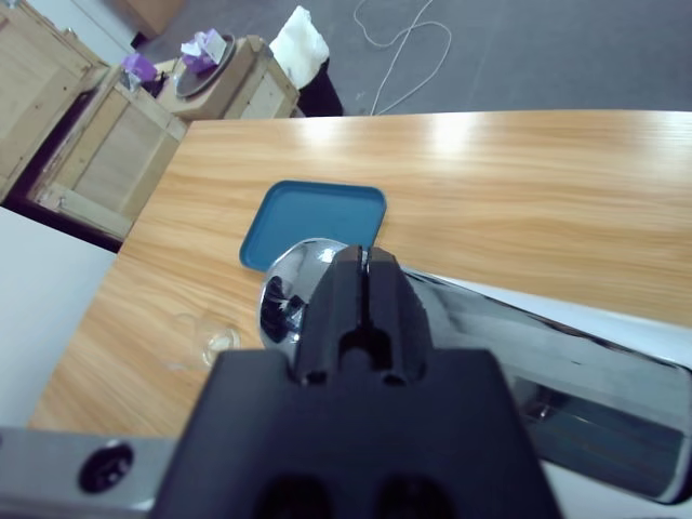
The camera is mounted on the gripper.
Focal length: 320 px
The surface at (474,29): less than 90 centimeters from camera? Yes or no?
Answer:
No
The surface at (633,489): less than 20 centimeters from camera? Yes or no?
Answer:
Yes
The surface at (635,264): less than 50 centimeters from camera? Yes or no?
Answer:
Yes
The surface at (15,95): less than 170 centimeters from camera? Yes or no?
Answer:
Yes
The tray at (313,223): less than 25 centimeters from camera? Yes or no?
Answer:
No
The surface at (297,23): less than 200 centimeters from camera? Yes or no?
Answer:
Yes
